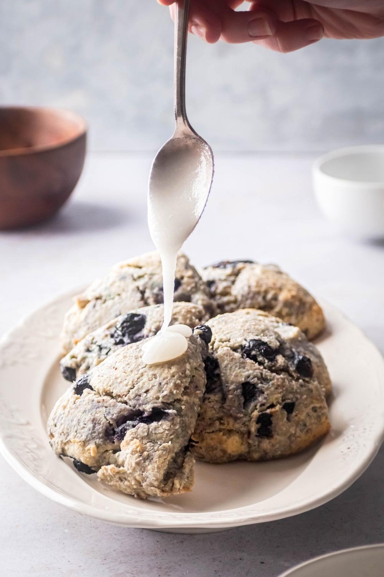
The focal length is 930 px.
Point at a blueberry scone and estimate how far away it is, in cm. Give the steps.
Position in the image: (133, 421)
Edges: (75, 465), (206, 353)
Span in pixels = sqrt((206 - 75)**2 + (465 - 353)**2) = 172 px
Actual span ~ 8.0 cm
Depth = focal length * actual span / span in pixels = 930 * 8.0 / 172 = 43.3 cm
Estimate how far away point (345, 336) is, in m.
0.53
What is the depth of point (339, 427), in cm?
46.1
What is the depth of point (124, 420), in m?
0.43
